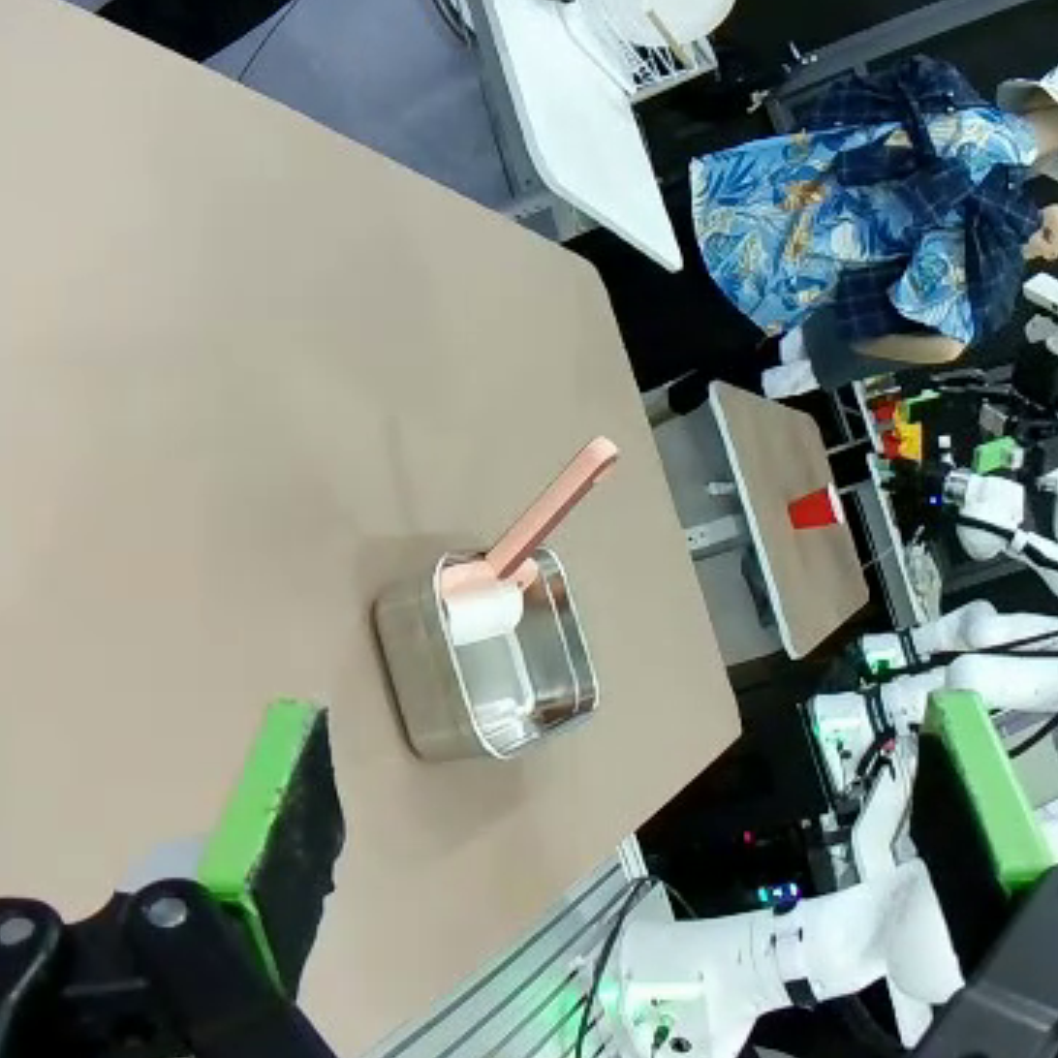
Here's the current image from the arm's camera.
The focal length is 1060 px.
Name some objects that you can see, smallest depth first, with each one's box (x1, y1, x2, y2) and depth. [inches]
1. pink handled brush: [439, 436, 619, 642]; 25.4 in
2. small wooden table: [709, 384, 869, 657]; 93.8 in
3. red cup: [788, 482, 843, 529]; 97.3 in

